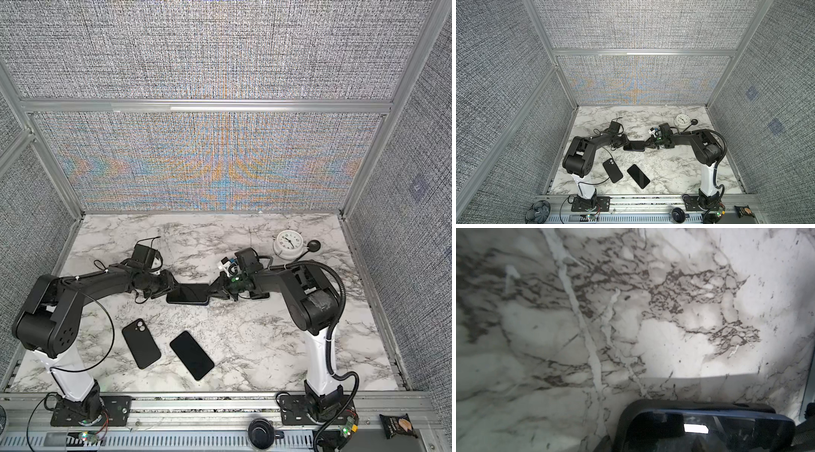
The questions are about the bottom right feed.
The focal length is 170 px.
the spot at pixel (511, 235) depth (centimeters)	6.9
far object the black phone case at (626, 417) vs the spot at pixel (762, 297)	spot at pixel (762, 297)
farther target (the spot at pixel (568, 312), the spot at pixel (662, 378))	spot at pixel (662, 378)
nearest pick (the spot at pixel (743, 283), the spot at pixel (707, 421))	spot at pixel (707, 421)
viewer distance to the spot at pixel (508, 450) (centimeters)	7.7
